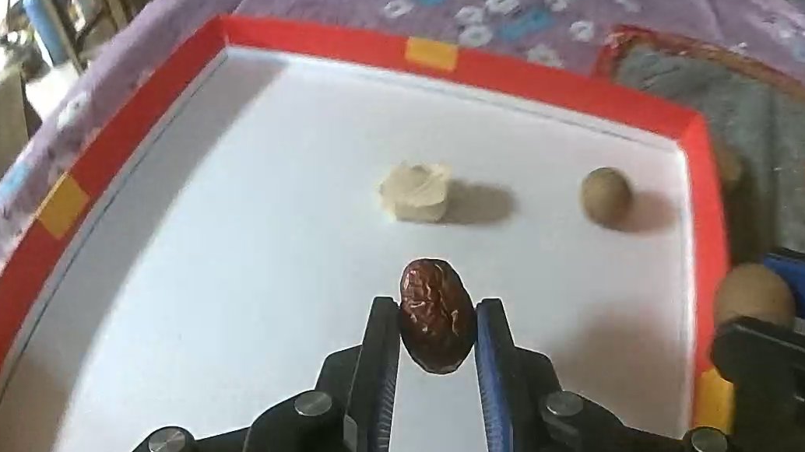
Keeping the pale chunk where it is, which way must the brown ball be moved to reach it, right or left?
Left
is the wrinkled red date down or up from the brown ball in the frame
Down
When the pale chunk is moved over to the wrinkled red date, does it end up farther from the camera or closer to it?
Closer
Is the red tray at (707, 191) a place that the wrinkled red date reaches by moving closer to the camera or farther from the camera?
Farther
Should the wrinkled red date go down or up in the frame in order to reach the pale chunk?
Up
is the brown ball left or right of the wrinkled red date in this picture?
Right
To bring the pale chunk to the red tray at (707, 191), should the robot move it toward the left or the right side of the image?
Right
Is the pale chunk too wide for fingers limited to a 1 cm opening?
Yes
